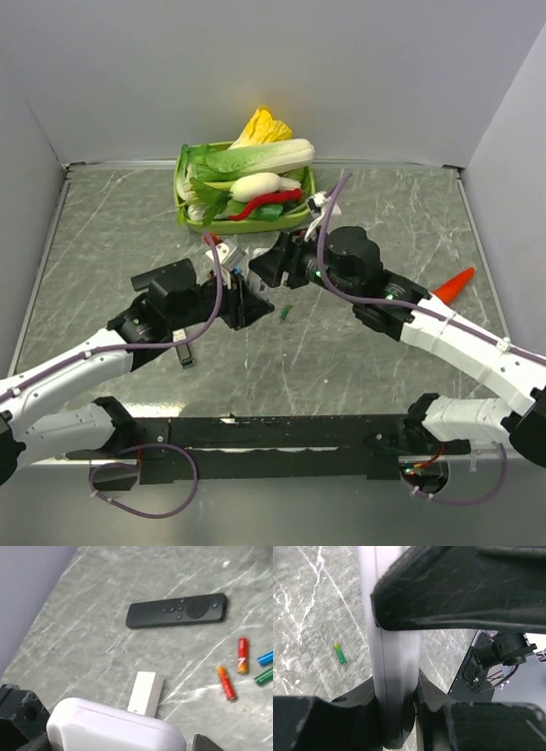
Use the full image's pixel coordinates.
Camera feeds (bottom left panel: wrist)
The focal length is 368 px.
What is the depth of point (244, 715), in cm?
40.8
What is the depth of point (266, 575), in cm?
44.8
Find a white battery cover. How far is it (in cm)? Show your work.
Location: (146, 694)
Edge pixels: (133, 689), (160, 697)
Size in pixels = sqrt((160 - 133)^2 + (697 - 689)^2) = 28 px
Real size: about 3.6 cm
Depth = focal length * real size / size in pixels = 368 * 3.6 / 28 = 47.3 cm
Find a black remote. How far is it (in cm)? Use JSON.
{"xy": [176, 610], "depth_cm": 49.5}
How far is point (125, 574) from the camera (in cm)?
59.3
